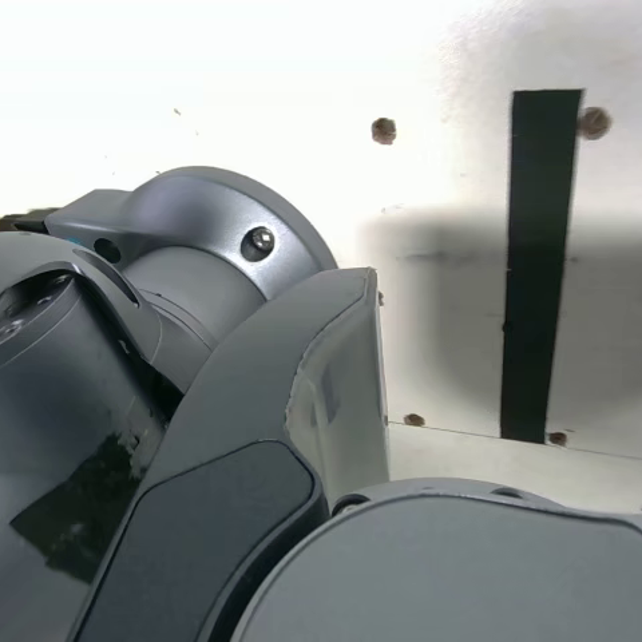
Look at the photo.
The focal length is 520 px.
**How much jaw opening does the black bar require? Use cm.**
Approx. 2.0 centimetres

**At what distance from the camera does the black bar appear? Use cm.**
Approx. 18.2 centimetres

